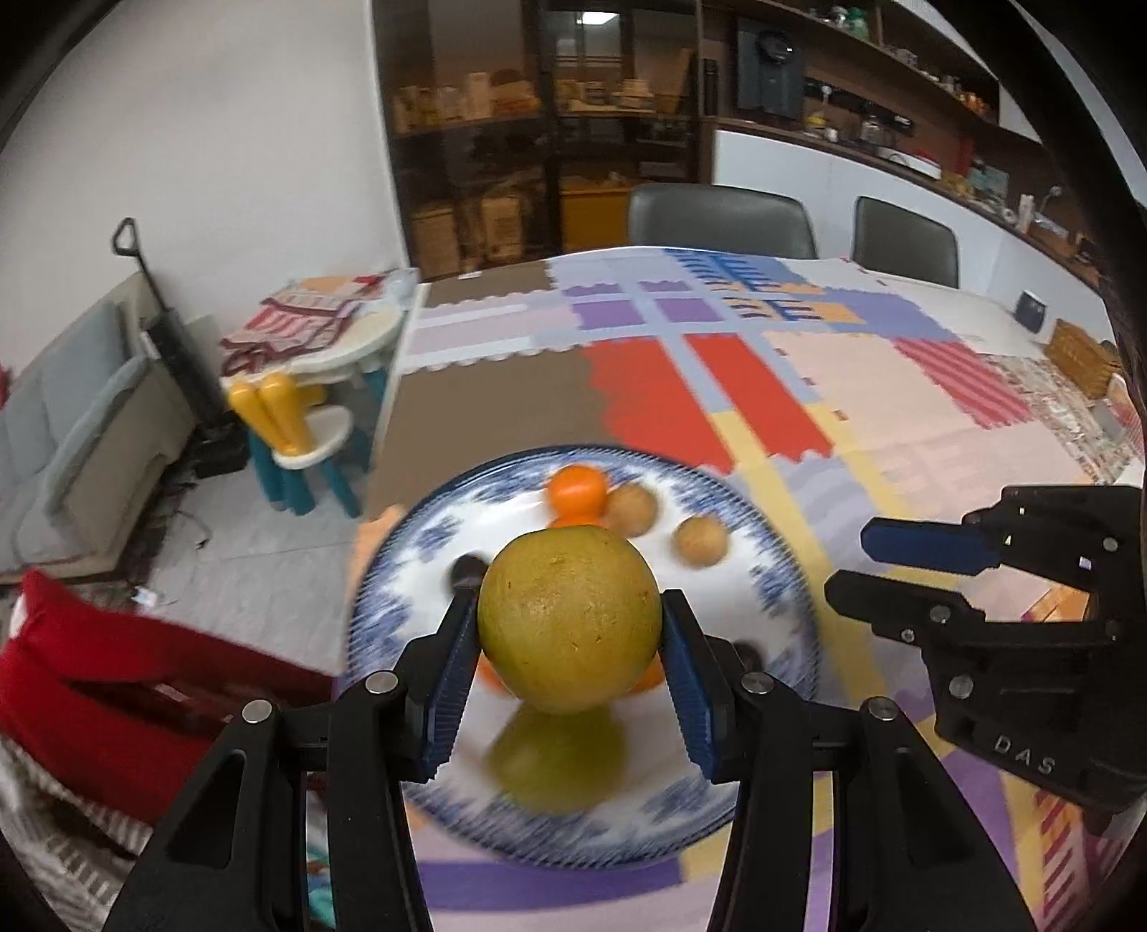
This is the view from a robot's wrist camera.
Estimate the camera's range to the large yellow-green fruit located at (567, 603). approximately 9.6cm
Hey, how wide's the large yellow-green fruit located at (567, 603)? approximately 4.5cm
Give the 3D distance separating the blue-and-white plate located at (754, 596) and the green fruit located at (559, 765). approximately 12.4cm
From this vantage point, how far off is the blue-and-white plate? approximately 19.2cm
